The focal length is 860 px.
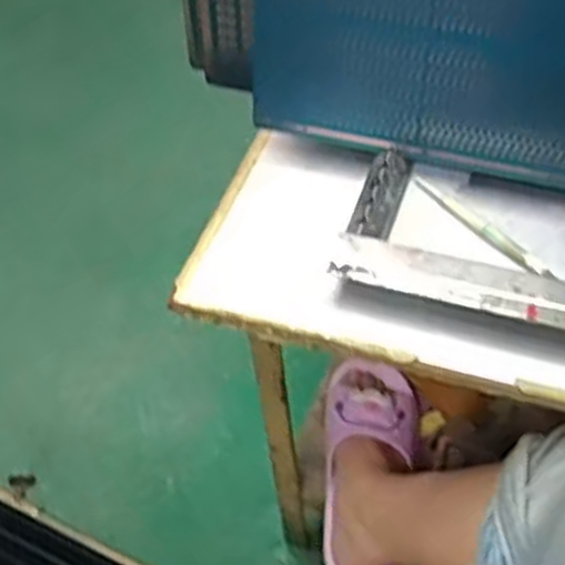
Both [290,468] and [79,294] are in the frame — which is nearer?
[290,468]

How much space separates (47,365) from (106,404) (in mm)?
111

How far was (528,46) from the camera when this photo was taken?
24.05 inches

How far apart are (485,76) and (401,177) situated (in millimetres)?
105

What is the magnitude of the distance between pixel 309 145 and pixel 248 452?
0.558 meters

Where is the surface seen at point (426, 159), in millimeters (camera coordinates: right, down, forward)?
(118, -101, 686)

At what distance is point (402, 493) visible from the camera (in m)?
0.773

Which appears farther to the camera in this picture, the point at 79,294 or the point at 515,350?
the point at 79,294

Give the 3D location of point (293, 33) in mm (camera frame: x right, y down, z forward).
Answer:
(9, -197, 662)

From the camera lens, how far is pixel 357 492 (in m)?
0.828

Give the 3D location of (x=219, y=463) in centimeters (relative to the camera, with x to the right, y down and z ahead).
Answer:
(-7.9, 22.9, 114.9)

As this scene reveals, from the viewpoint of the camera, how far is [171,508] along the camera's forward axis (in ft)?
3.634

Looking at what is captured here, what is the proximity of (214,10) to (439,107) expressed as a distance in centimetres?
20.6

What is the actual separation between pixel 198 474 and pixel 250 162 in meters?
0.546

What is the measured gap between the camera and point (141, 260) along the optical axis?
54.74 inches

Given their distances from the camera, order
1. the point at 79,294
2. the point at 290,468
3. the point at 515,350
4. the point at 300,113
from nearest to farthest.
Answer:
the point at 515,350, the point at 300,113, the point at 290,468, the point at 79,294

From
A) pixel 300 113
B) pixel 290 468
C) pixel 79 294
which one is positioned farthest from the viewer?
pixel 79 294

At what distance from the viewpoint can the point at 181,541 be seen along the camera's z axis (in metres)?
1.080

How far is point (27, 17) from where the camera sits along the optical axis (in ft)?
5.784

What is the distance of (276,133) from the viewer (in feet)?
2.351

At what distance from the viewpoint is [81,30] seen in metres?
1.757

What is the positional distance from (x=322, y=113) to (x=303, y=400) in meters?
0.412
